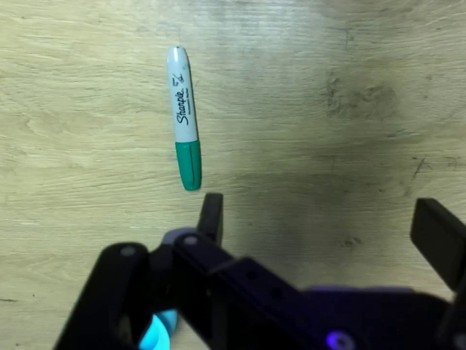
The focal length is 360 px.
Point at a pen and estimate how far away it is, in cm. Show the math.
Position in the image: (179, 79)
Edge pixels: (176, 46), (192, 190)
Span in pixels = sqrt((192 - 176)**2 + (190 - 46)**2) = 145 px
Actual span ~ 13.9 cm
Depth = focal length * actual span / span in pixels = 360 * 13.9 / 145 = 34.5 cm
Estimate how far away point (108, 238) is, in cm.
40.0
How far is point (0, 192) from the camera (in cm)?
38.3
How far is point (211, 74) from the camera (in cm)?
33.4
